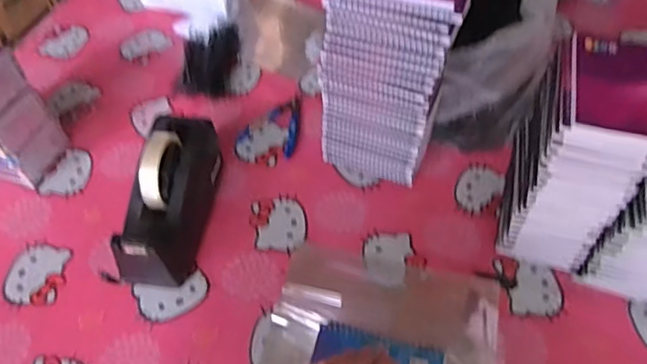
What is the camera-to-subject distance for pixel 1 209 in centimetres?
73.7

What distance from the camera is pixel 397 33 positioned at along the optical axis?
54.9 cm

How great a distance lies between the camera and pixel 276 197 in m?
0.731

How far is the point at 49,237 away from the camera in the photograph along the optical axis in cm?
70.7

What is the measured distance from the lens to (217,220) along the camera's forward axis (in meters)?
0.711

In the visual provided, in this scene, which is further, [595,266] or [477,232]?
[477,232]

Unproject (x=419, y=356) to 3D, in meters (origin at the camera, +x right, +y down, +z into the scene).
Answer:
(0.097, 0.176, 0.539)

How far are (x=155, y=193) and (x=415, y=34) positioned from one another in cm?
34.2

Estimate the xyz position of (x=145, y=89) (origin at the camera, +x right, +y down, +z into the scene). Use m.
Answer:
(-0.280, -0.146, 0.853)

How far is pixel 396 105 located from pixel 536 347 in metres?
0.319

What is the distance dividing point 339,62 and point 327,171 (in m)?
0.191

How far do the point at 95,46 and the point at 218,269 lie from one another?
1.685ft

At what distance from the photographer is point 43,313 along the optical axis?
647 millimetres

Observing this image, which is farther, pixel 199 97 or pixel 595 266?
pixel 199 97

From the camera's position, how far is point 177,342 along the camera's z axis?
2.029 feet

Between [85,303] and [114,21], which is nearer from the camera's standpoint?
[85,303]

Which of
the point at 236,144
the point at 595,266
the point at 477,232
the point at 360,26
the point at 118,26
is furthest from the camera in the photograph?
the point at 118,26

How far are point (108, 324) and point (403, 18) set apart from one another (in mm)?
478

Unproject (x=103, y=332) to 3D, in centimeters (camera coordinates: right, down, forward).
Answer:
(-25.3, 17.3, 62.6)

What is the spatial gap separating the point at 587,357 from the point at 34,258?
672 mm

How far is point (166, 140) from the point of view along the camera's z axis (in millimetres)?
643

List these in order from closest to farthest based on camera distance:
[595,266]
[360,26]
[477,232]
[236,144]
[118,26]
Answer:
[360,26], [595,266], [477,232], [236,144], [118,26]

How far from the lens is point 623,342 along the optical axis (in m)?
0.604
